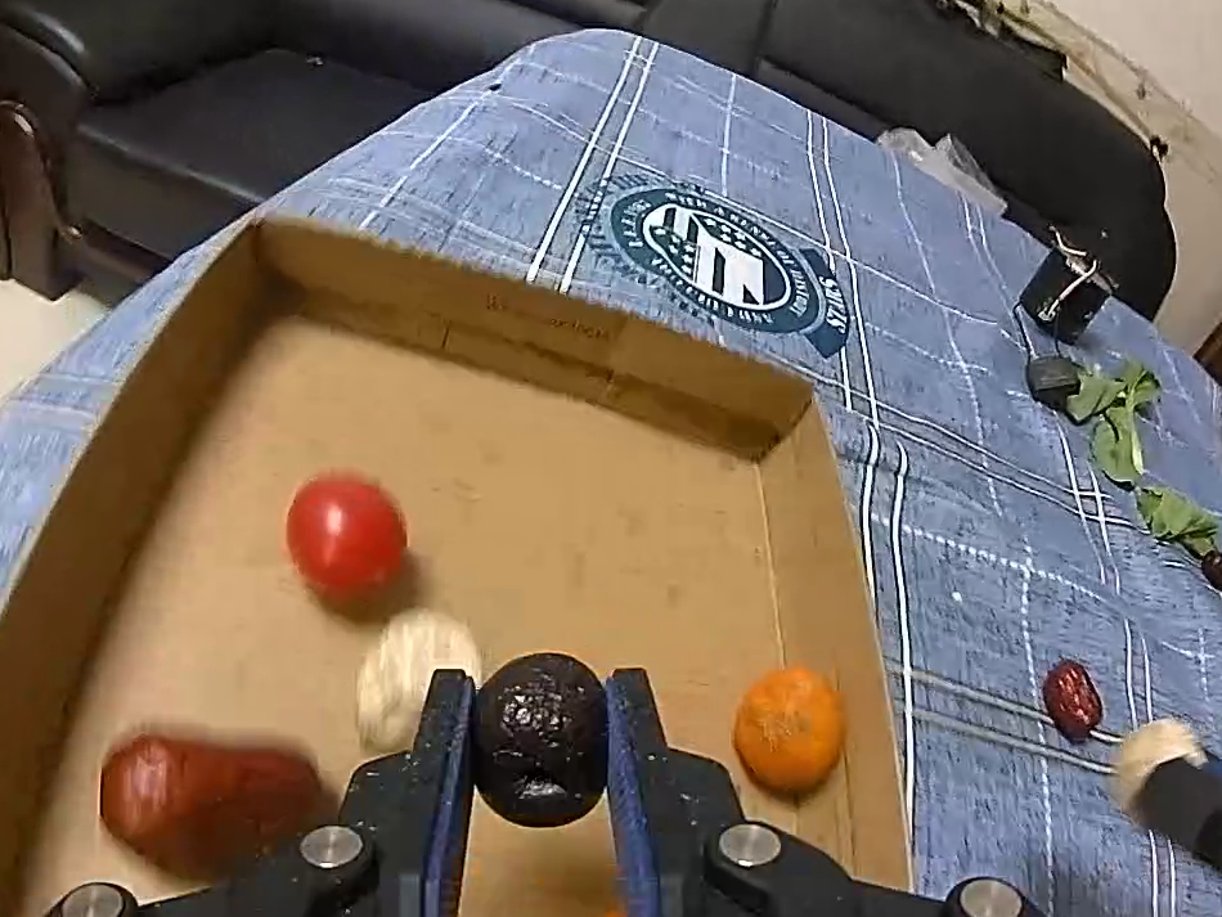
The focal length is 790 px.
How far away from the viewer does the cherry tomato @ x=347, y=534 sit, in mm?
185 millimeters
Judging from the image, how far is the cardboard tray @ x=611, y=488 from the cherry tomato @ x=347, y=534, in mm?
102 millimeters
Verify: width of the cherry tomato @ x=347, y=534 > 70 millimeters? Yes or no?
No
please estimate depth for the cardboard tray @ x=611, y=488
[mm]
259 millimeters
